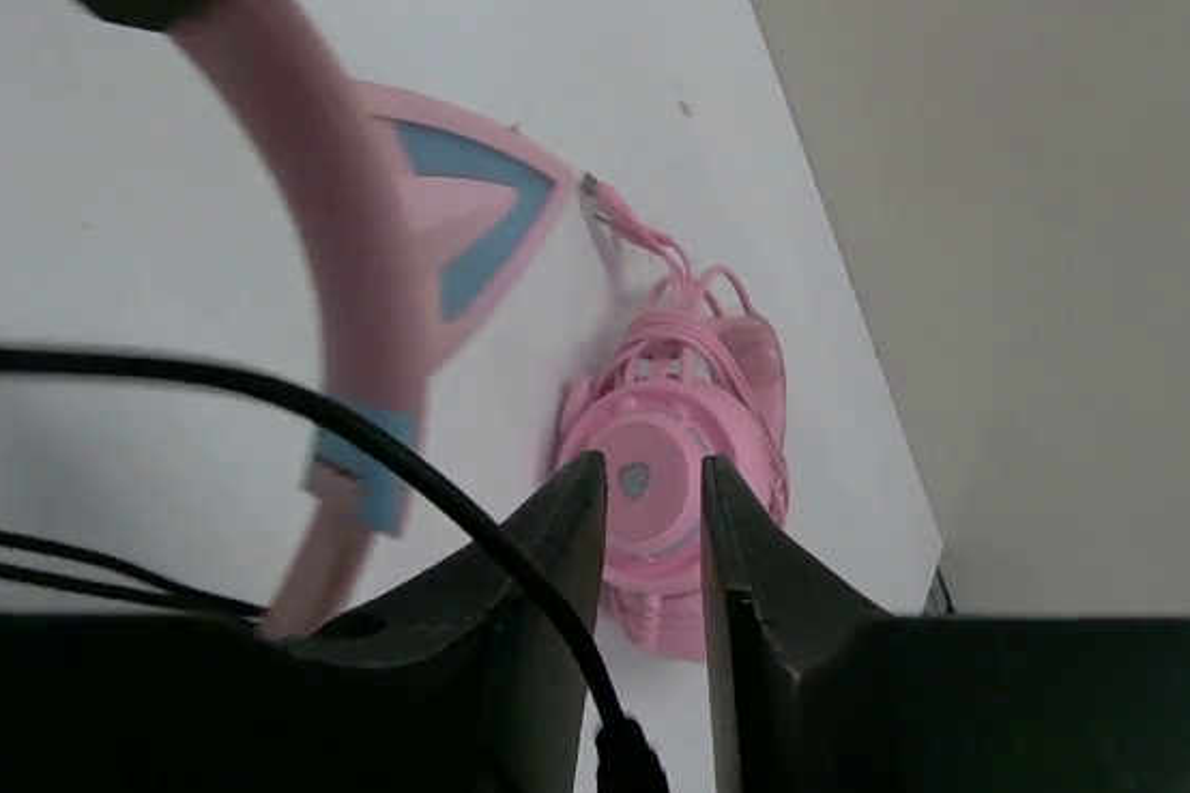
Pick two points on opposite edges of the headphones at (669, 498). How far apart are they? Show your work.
True span ≈ 19.0 cm
Edges: (654, 652), (692, 271)
Apparent span = √((692 − 654)² + (652 − 271)²) = 383 px
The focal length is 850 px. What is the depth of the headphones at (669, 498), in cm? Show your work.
Depth = focal length × true span ÷ apparent span = 850 × 19.0 ÷ 383 = 42.2 cm
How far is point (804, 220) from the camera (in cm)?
68.5
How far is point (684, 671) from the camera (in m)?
0.501
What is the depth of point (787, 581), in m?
0.085
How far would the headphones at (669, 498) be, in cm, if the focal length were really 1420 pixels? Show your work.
Depth = focal length × true span ÷ apparent span = 1420 × 19.0 ÷ 383 = 70.4 cm
